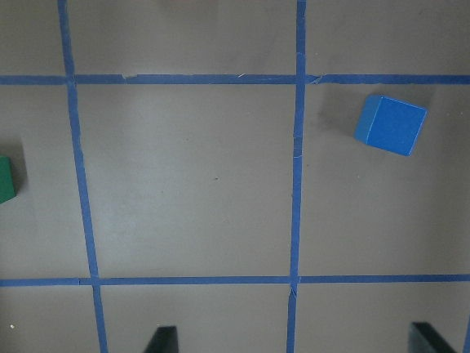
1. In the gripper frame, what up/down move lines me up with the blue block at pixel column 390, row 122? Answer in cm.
up by 10.5
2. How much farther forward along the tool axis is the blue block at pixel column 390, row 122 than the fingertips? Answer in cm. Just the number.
22.5
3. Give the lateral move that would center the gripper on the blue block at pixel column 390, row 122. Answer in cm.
right by 11.2
